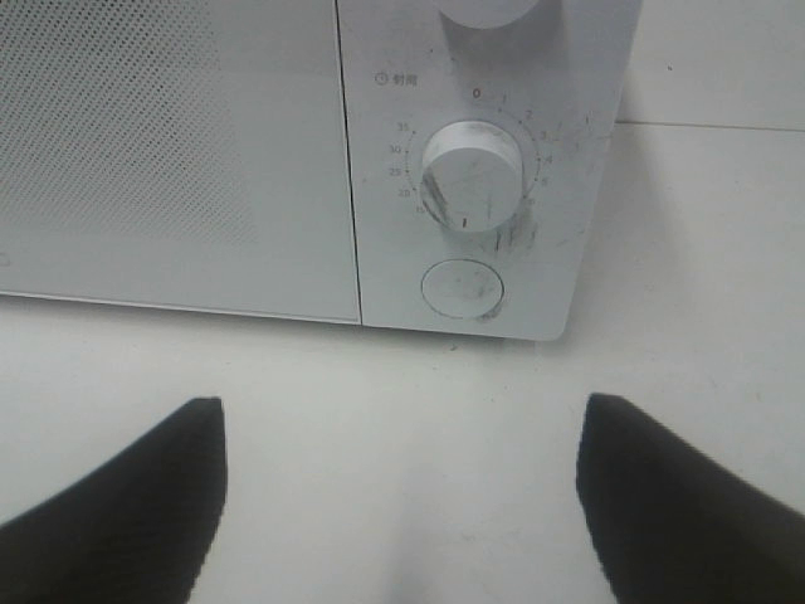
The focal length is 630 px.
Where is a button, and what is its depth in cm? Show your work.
Pixel: (459, 288)
Edges: (421, 290), (502, 290)
Apparent span = 502 - 421 = 81 px
True span ≈ 3.5 cm
Distance = focal length × true span / apparent span = 630 × 3.5 / 81 = 27.2 cm
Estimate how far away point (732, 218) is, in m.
0.389
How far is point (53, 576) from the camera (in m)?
0.064
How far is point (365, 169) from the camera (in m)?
0.239
